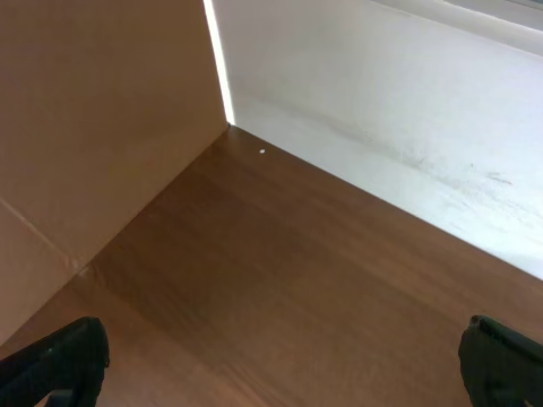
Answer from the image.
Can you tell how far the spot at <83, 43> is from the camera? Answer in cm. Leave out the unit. 50.3
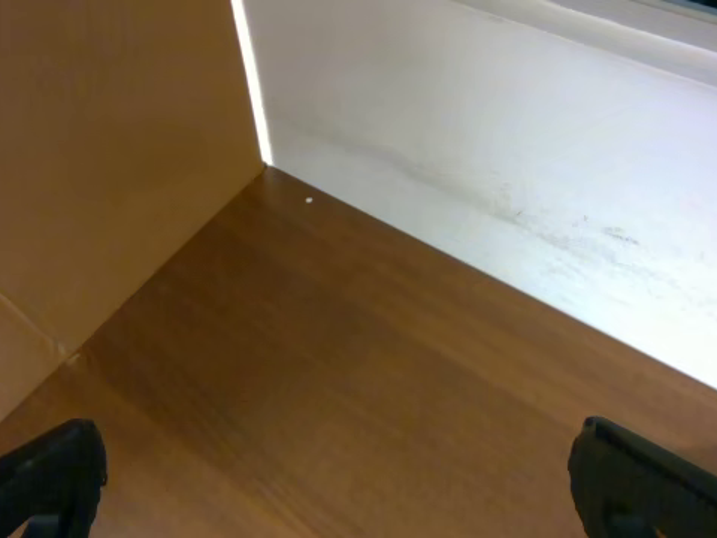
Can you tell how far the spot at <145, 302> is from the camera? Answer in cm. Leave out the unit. 67.3
